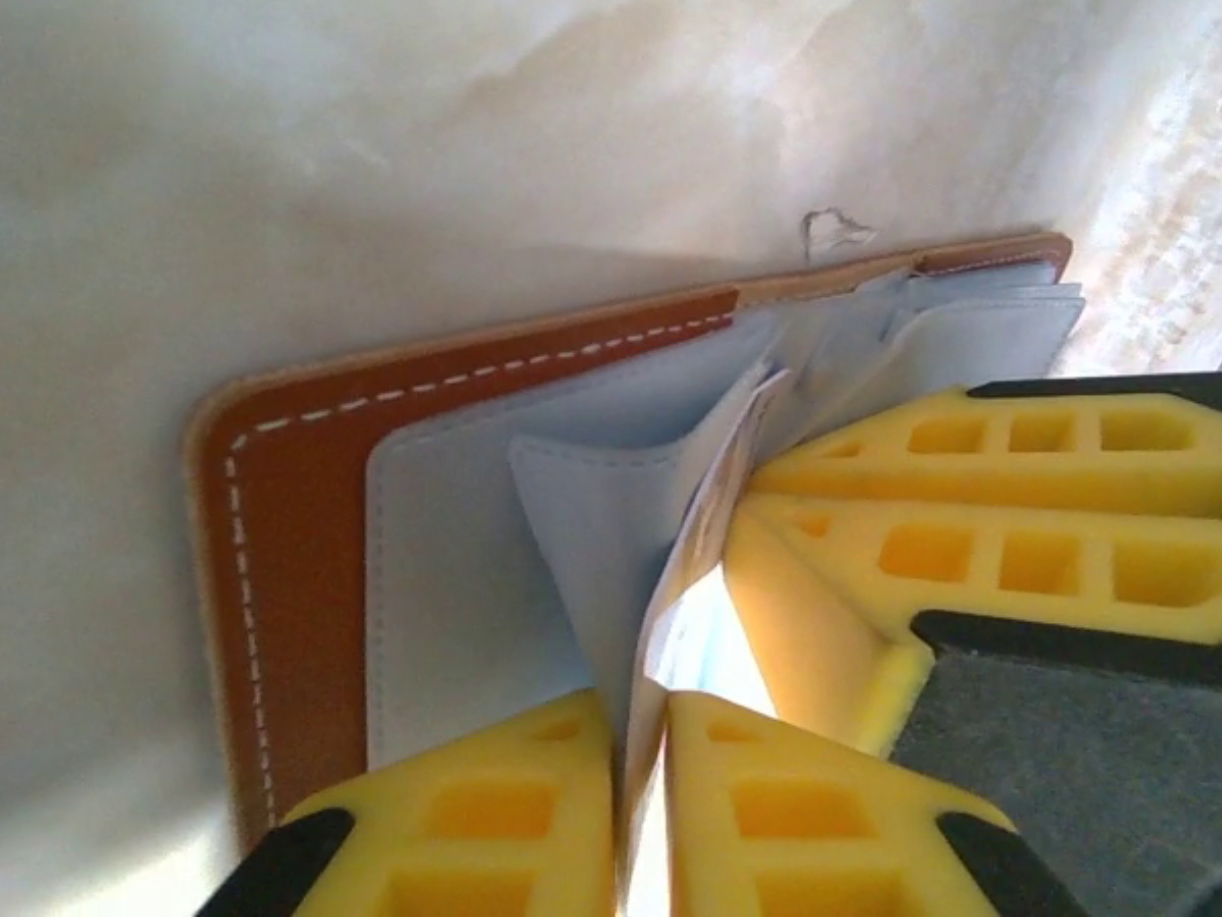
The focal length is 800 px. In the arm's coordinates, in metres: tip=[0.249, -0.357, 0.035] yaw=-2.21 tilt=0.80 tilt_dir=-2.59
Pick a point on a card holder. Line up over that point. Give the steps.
Card holder: pixel (306, 490)
Spot straight below the gripper: (572, 656)
Error right in the image ≈ -0.022 m
Error up in the image ≈ 0.041 m
Image right, in the arm's axes = (cos(yaw), sin(yaw)) = (cos(-2.21), sin(-2.21)) = (-0.597, -0.803)
Image up, in the arm's axes = (-sin(yaw), cos(yaw)) = (0.803, -0.597)
Move = error right × image right + error up × image up = -0.022 × (-0.597, -0.803) + 0.041 × (0.803, -0.597) = (0.046, -0.007) m
New position = tip + move = (0.249, -0.357) + (0.046, -0.007) = (0.295, -0.364) m
Distance to move = √(0.046² + (-0.007)²) = 0.047 m
Lined up before moving (within 0.02 m)? 0.047 ≥ 0.02, so no
